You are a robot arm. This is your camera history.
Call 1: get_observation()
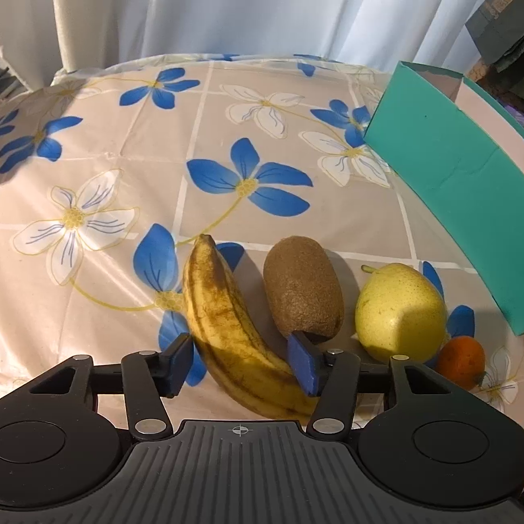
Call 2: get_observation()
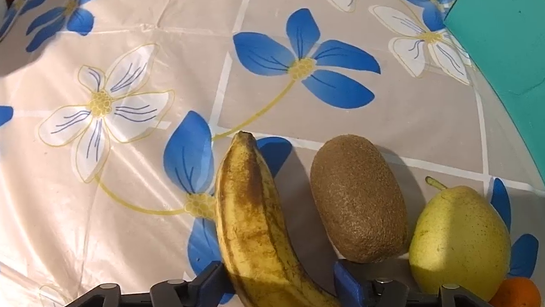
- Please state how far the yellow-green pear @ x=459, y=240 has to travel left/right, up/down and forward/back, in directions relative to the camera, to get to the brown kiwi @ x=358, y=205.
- Left 2.0 inches, up 0.7 inches and forward 0.5 inches
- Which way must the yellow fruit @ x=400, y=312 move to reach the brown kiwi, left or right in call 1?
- Left
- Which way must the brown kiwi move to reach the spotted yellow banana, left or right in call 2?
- Left
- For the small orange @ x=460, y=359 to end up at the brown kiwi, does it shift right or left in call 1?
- Left
